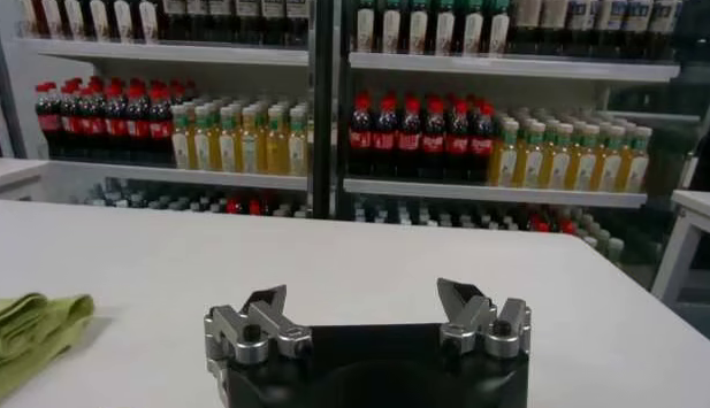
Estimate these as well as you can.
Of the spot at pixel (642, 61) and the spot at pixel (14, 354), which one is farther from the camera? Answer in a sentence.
When the spot at pixel (14, 354) and the spot at pixel (642, 61) are compared by camera distance, the farther is the spot at pixel (642, 61).
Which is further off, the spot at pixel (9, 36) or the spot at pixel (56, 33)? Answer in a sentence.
Comparing the spot at pixel (56, 33) and the spot at pixel (9, 36), the more distant object is the spot at pixel (9, 36).
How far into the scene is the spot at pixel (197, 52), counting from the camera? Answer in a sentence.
In this image, the depth of the spot at pixel (197, 52) is roughly 107.4cm.
